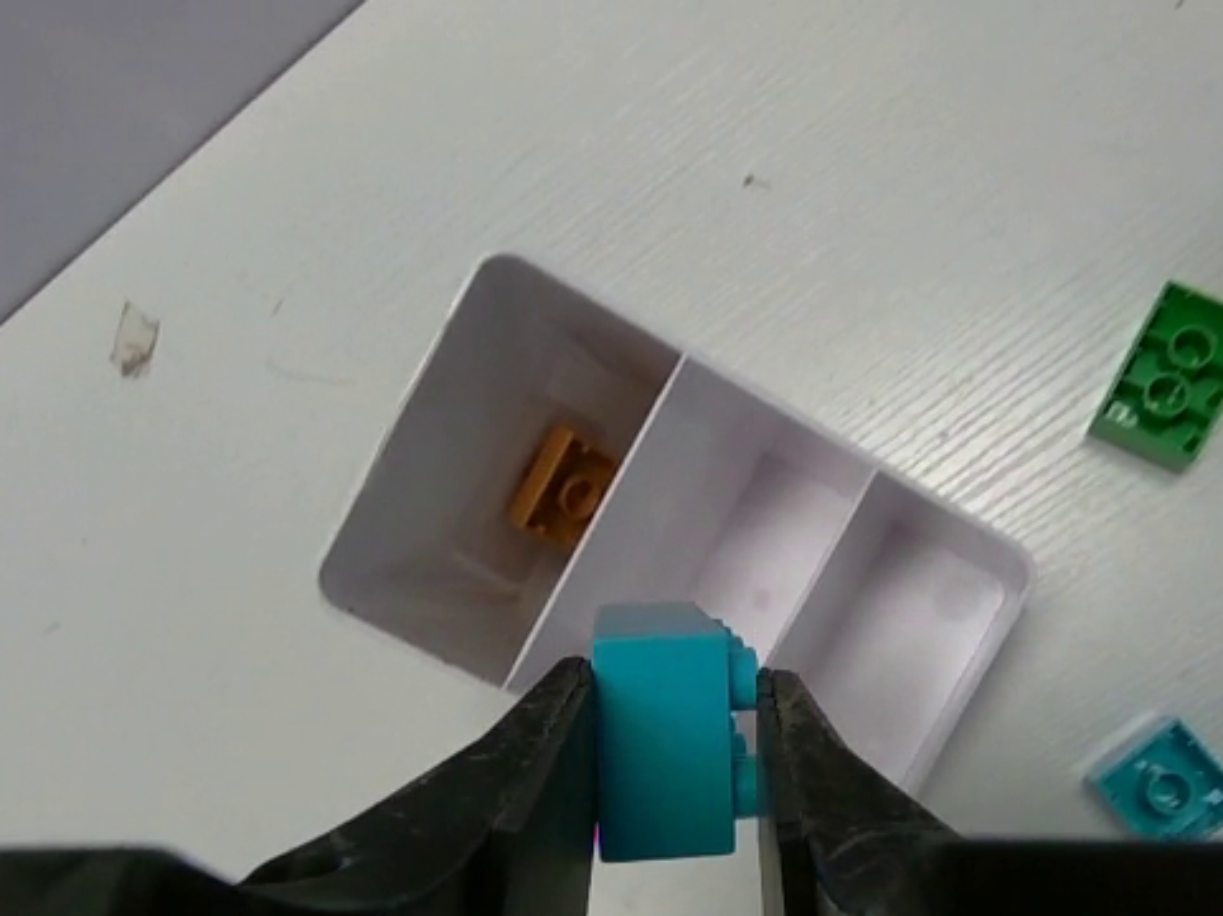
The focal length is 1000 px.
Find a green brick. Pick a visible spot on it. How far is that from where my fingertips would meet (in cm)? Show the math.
Where the fingertips would meet: at (680, 690), depth ≈ 14.9 cm
Green brick: at (1168, 397), depth ≈ 31.0 cm
Forward = object depth − fingertip depth = 31.0 − 14.9 = 16.1 cm
Right of the fingertips ≈ 14.7 cm
Down from the fingertips ≈ -7.3 cm
Total distance = √(forward² + right² + down²) = √(16.1² + 14.7² + (-7.3)²) = 23.0 cm
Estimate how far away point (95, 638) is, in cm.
40.7
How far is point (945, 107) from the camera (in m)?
0.343
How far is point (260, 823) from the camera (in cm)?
38.4
